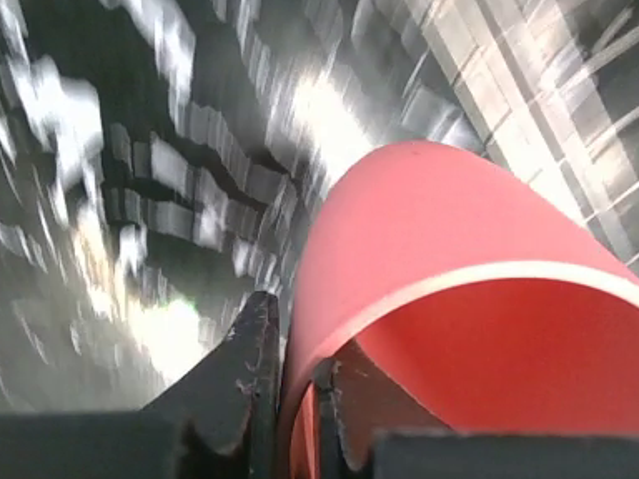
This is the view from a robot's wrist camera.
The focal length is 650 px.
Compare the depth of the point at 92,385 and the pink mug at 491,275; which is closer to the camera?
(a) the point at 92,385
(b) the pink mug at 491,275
(b) the pink mug at 491,275
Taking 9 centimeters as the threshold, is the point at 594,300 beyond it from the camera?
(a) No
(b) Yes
(b) Yes
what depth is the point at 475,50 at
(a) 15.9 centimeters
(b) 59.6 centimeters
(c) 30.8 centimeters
(c) 30.8 centimeters
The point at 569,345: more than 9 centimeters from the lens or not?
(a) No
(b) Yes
(b) Yes
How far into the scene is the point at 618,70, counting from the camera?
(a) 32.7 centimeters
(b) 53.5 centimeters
(a) 32.7 centimeters
